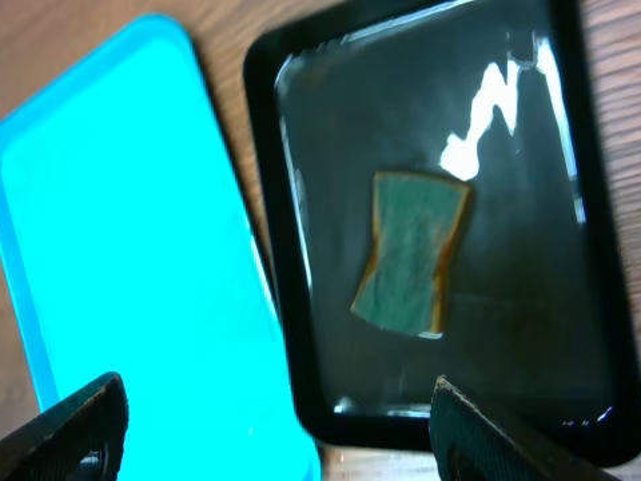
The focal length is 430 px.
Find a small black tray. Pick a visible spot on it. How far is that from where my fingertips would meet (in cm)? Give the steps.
Where the fingertips would meet: at (275, 398), depth ~ 9.5 cm
Small black tray: at (370, 75), depth ~ 28.5 cm
Forward = object depth - fingertip depth = 28.5 - 9.5 = 19.0 cm
Right of the fingertips ~ 6.2 cm
Down from the fingertips ~ -14.3 cm
Total distance = sqrt(forward**2 + right**2 + down**2) = sqrt(19.0**2 + 6.2**2 + (-14.3)**2) = 24.6 cm
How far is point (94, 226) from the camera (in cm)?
41.4
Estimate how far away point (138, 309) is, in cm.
39.5
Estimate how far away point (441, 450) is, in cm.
8.8
